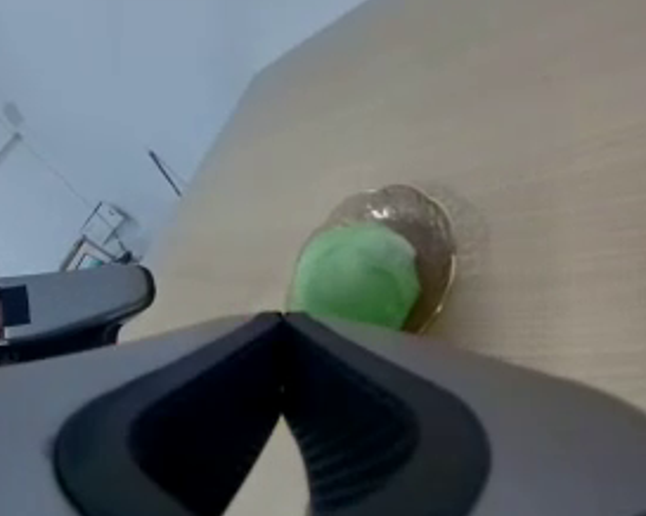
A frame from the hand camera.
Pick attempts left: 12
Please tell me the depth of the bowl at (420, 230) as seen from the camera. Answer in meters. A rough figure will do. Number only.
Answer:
0.29
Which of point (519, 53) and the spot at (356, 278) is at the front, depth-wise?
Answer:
spot at (356, 278)
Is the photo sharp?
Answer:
No, the photo looks soft and somewhat blurry.
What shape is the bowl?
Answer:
Roundish, with a wavy rim
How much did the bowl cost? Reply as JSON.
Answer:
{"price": null, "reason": "can't tell from the photo"}
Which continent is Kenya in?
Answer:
Africa
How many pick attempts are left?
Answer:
There are 12 pick attempts left.
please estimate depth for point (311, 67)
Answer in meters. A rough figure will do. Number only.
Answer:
0.66
